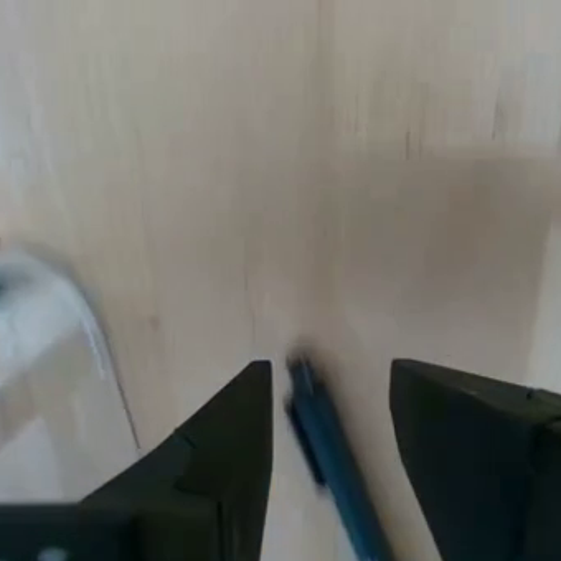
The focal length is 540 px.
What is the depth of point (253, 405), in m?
0.082
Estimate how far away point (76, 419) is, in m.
0.165
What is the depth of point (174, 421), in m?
0.157
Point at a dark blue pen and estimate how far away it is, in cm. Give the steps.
Pixel: (330, 466)
Endpoints: (320, 486), (360, 470)
Apparent size = sqrt((360 - 320)^2 + (486 - 470)^2) = 43 px
True size ≈ 1.2 cm
Depth = focal length * true size / apparent size = 540 * 1.2 / 43 = 15.1 cm
